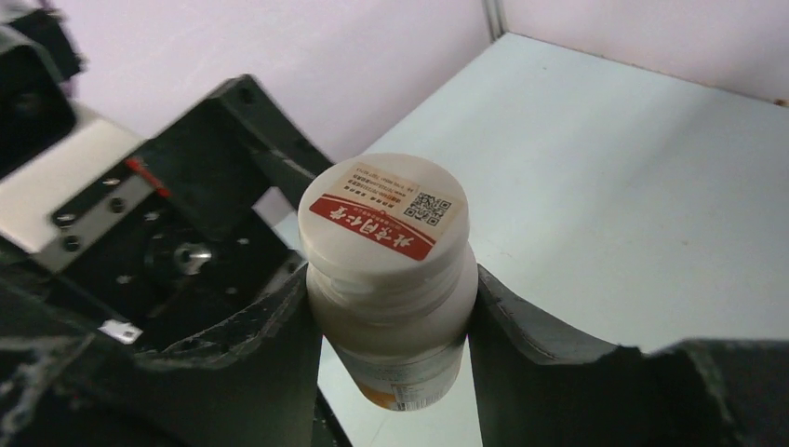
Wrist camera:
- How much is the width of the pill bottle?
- 4.7 centimeters.
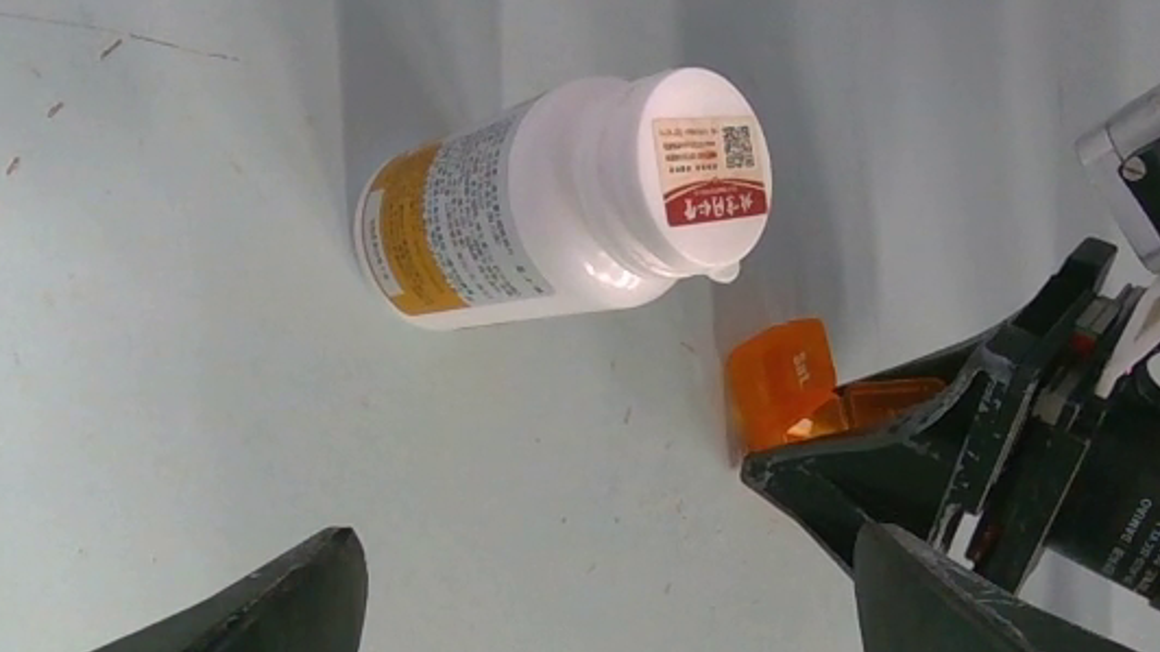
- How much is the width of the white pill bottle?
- 4.6 centimeters.
